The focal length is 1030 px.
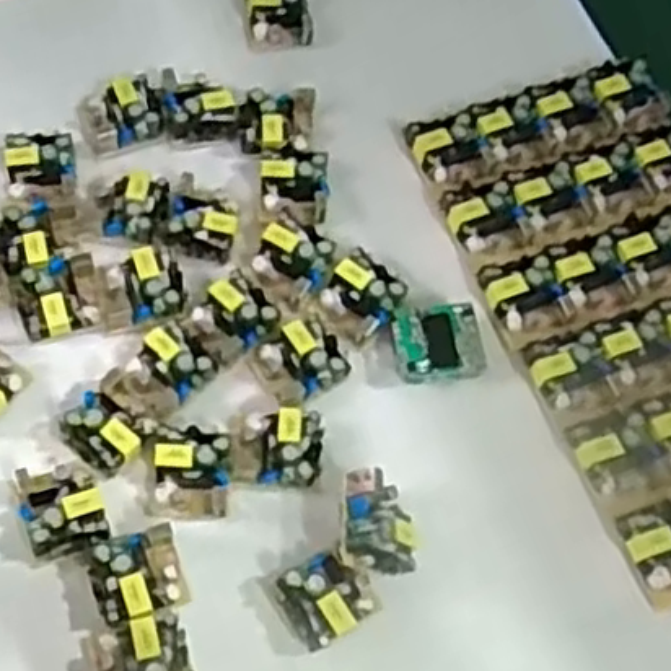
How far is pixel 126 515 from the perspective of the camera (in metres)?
0.437

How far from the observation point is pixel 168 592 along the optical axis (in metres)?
0.418

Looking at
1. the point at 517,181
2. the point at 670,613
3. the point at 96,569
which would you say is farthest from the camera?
the point at 517,181

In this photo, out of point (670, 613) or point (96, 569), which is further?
point (670, 613)

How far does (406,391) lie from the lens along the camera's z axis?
480 mm

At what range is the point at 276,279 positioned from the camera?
0.484 m

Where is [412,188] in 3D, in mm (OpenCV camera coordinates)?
(37, -73, 519)

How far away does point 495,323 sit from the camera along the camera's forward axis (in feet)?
1.616

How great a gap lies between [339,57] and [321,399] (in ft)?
0.654

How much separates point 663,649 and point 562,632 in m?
0.041

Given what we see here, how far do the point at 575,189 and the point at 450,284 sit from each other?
0.085 m

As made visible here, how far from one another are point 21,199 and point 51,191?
0.050ft

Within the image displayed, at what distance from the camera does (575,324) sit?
499mm

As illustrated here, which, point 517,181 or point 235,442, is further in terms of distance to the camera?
point 517,181

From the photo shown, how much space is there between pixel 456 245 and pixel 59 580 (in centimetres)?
24.4

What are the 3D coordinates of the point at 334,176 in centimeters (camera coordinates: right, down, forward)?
(-0.1, -7.9, 51.3)

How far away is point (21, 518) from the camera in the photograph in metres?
0.424

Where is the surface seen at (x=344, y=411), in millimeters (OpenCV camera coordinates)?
(3, 34, 469)

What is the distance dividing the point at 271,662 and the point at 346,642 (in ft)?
0.110

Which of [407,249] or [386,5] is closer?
[407,249]

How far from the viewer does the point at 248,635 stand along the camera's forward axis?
16.79 inches

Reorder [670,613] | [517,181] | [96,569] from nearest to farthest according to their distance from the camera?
[96,569] < [670,613] < [517,181]

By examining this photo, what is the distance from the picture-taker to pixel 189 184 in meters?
0.500
